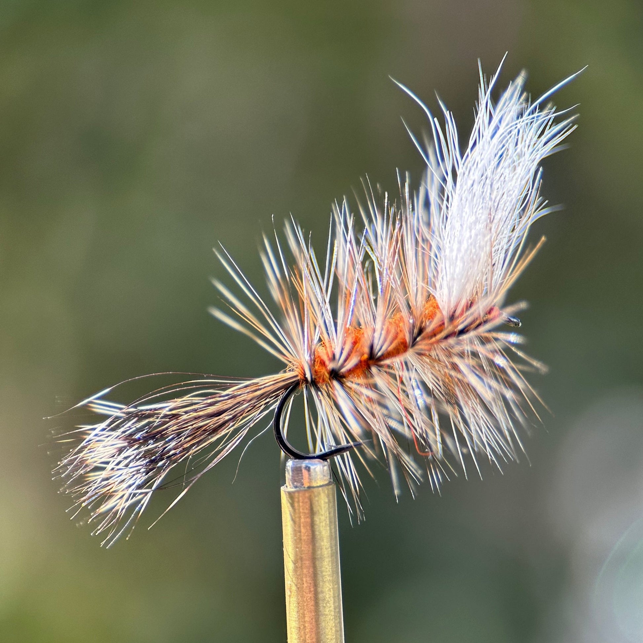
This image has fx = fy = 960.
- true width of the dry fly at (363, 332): 0.7 inches
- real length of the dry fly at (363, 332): 1.5 inches
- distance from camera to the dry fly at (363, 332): 2.2 inches
